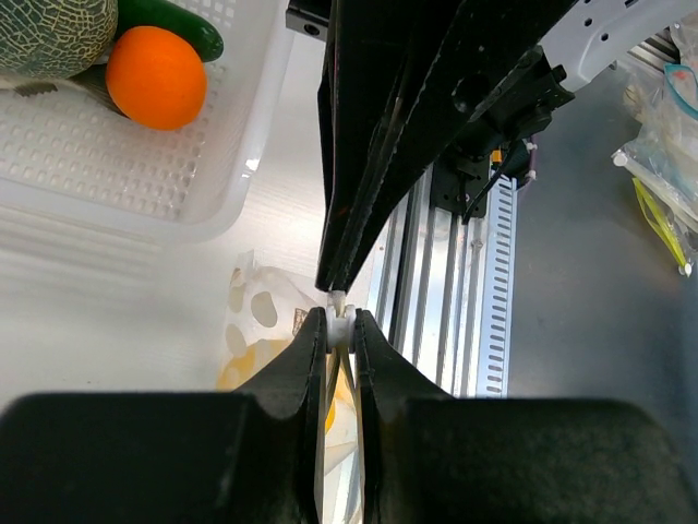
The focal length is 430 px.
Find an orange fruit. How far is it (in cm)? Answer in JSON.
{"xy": [156, 75], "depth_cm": 31.7}
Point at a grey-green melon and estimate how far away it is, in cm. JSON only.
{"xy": [51, 38], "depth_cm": 27.3}
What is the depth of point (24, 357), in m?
0.31
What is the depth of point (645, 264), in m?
0.58
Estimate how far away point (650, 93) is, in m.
0.63
